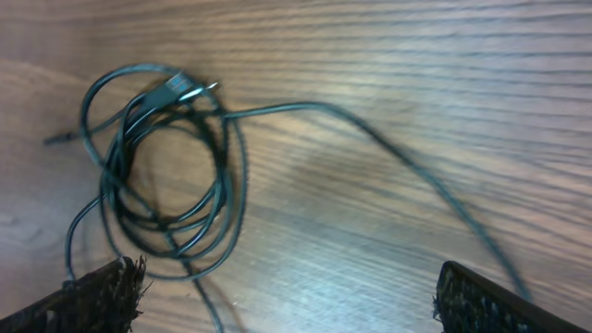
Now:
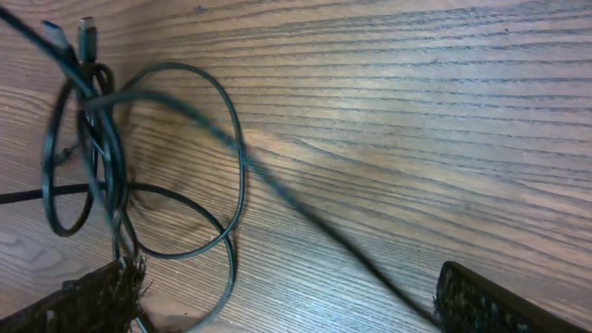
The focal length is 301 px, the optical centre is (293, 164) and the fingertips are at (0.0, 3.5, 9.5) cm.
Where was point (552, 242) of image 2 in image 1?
[570, 224]
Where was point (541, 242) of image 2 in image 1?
[558, 224]
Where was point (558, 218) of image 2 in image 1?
[577, 200]
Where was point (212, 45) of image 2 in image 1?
[217, 16]
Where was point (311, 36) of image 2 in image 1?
[323, 7]
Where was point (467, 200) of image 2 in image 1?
[483, 180]
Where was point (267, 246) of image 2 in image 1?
[273, 227]
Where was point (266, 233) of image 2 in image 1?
[273, 214]
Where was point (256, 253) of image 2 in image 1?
[261, 234]
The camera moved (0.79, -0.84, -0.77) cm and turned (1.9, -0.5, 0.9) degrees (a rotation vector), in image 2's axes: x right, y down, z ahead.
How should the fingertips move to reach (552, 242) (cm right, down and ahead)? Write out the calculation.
In image 1: (570, 224)
Lens distortion: small
With the camera's turn undone = (570, 224) rotated by (-1.9, 0.5, -0.9) degrees = (578, 231)
Parallax in x = 578 - 552 = 26 px
Pixels from centre = 578 - 293 = 285 px
Depth = (focal length * move right - pixels from centre * move ahead) / parallax = (301 * 0.79 - 285 * (-0.77)) / 26 = (237.79 - (-219.45)) / 26 = 457.24 / 26 = 17.6 cm
Right of the camera: about 15.4 cm
Down from the camera: about 4.6 cm
From the fingertips = (right, down, depth) - fingertips = (15.4, 4.6, 17.6) - (0.0, 3.5, 9.5) = (15.4, 1.1, 8.1) cm
Between the fingers? no
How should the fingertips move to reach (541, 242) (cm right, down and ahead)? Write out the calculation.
In image 1: (558, 224)
Lens distortion: small
With the camera's turn undone = (558, 224) rotated by (-1.9, 0.5, -0.9) degrees = (566, 231)
Parallax in x = 566 - 541 = 25 px
Pixels from centre = 566 - 293 = 273 px
Depth = (focal length * move right - pixels from centre * move ahead) / parallax = (301 * 0.79 - 273 * (-0.77)) / 25 = (237.79 - (-210.21)) / 25 = 448 / 25 = 17.9 cm
Right of the camera: about 15.0 cm
Down from the camera: about 4.7 cm
From the fingertips = (right, down, depth) - fingertips = (15.0, 4.7, 17.9) - (0.0, 3.5, 9.5) = (15.0, 1.2, 8.4) cm
Between the fingers? no
